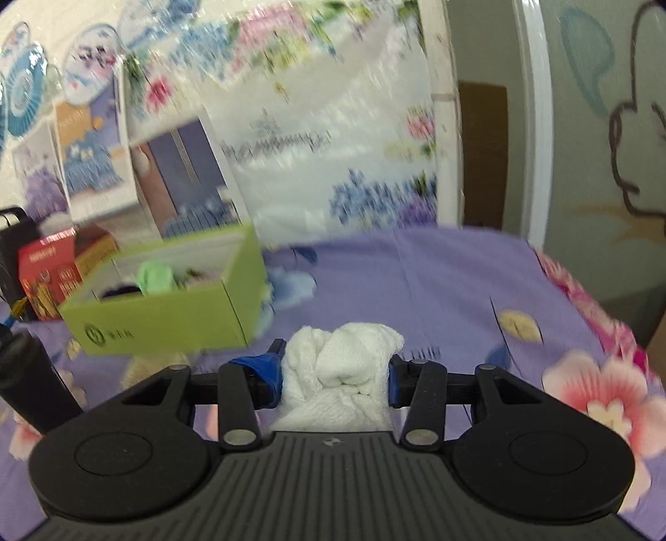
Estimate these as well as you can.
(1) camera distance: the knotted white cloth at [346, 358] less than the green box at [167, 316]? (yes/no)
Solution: yes
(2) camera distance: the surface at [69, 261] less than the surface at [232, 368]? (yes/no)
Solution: no
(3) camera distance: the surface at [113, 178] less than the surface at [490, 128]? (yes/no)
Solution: yes
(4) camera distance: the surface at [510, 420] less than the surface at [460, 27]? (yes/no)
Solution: yes
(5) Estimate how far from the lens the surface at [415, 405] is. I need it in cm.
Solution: 7
